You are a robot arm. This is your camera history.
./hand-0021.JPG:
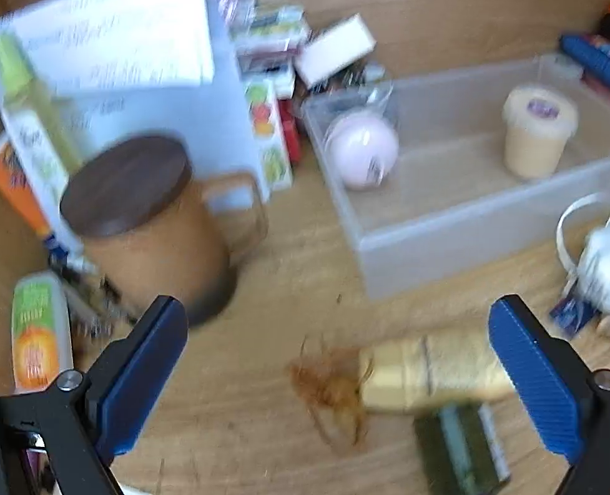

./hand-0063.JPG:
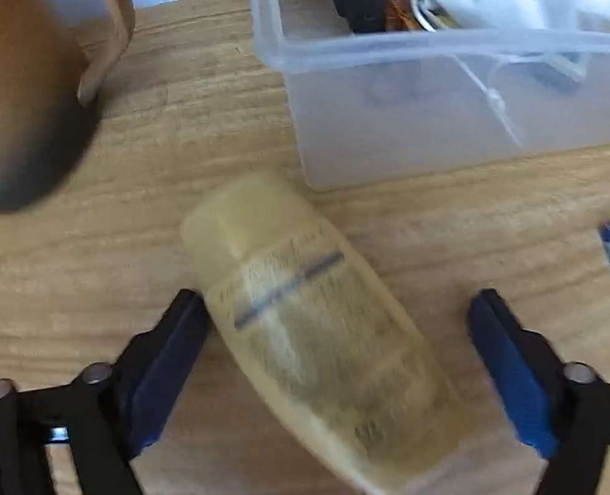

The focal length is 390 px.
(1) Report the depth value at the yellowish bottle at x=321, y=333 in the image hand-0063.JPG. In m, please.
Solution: Around 0.097 m.
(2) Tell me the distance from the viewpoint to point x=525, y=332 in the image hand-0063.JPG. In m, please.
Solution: The depth is 0.087 m.
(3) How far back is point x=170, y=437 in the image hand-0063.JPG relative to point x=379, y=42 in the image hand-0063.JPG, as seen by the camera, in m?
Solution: It's 0.050 m farther away.
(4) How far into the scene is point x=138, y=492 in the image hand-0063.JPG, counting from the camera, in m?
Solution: Around 0.049 m.
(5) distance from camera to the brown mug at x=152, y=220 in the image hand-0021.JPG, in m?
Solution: 0.189 m from the camera.
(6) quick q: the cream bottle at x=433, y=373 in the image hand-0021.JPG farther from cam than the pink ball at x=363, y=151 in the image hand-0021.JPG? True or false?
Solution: false
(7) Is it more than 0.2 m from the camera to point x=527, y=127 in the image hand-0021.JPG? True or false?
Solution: true
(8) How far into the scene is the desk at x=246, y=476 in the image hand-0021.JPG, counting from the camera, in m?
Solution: About 0.196 m.
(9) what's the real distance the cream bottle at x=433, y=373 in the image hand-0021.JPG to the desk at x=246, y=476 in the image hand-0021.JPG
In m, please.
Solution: roughly 0.124 m
